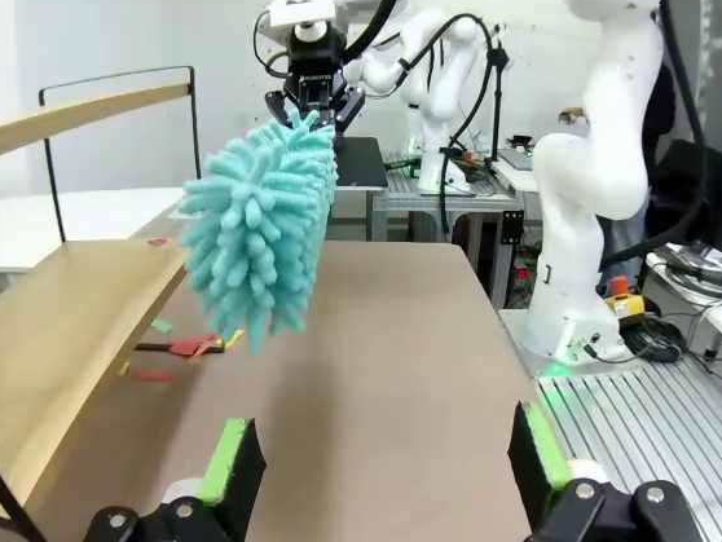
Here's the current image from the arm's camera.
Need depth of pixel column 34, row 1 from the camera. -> 133.6 centimetres
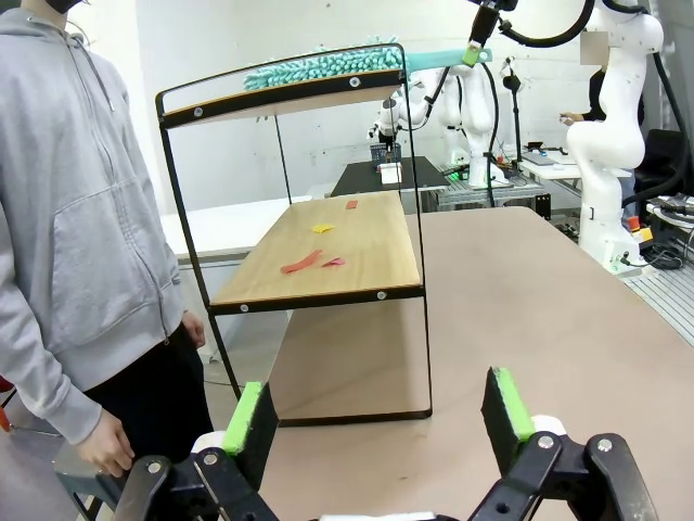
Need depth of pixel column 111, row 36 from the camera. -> 149.5 centimetres
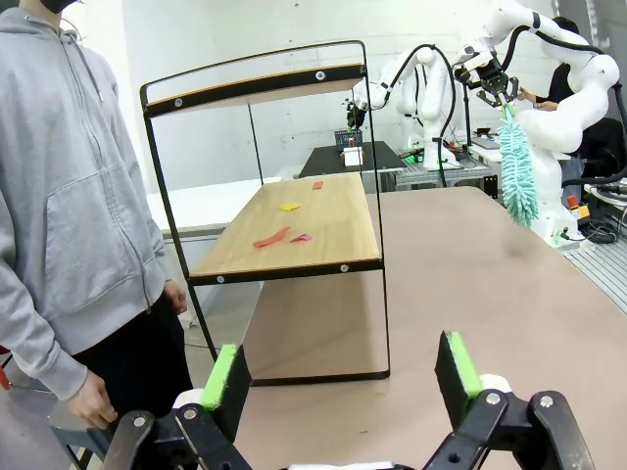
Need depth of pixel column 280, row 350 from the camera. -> 47.6 centimetres
